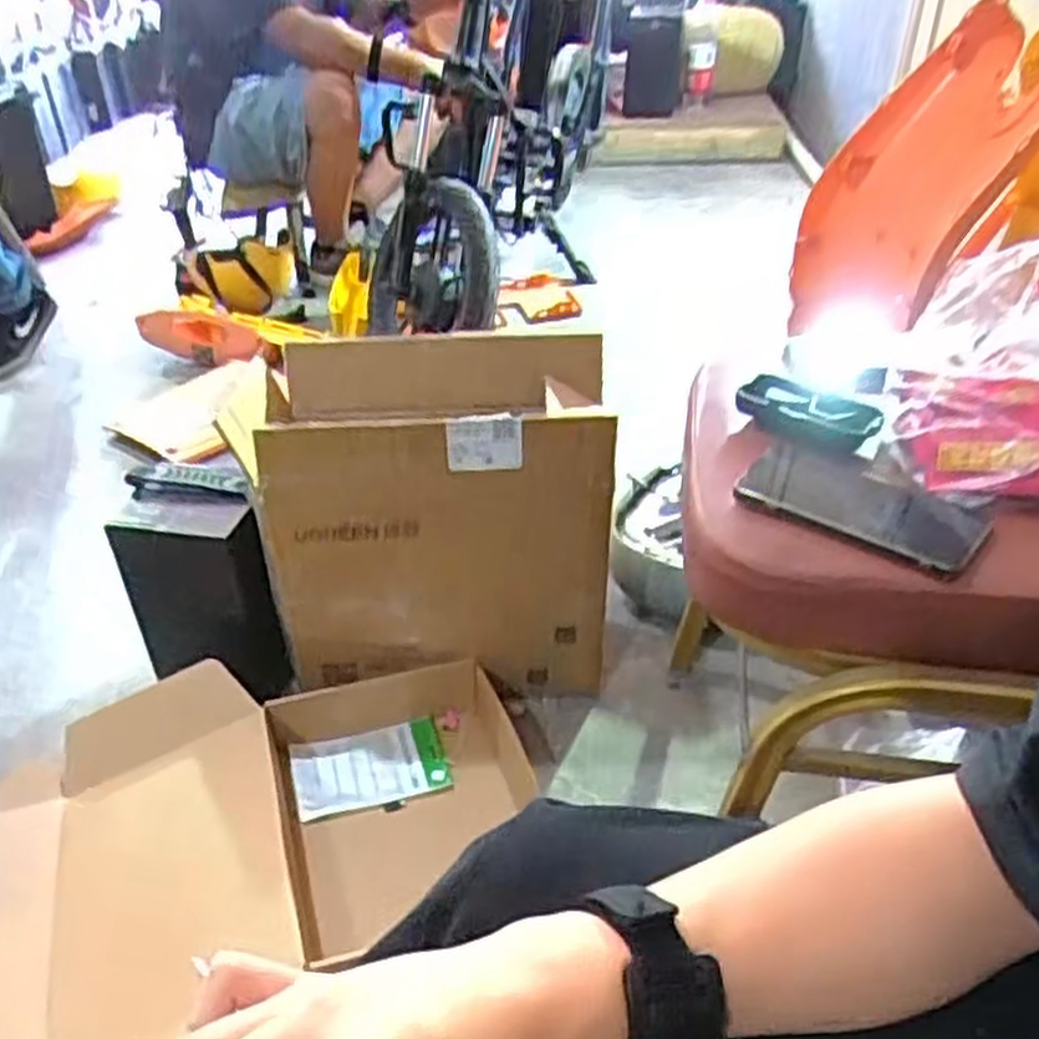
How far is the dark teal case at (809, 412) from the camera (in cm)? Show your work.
Opposite edges: (736, 391), (878, 433)
True size ~ 11.8 cm
Size in pixels = sqrt((878 - 736)**2 + (433 - 391)**2) = 148 px
Focal length ~ 960 px
Depth = focal length * true size / size in pixels = 960 * 11.8 / 148 = 76.5 cm
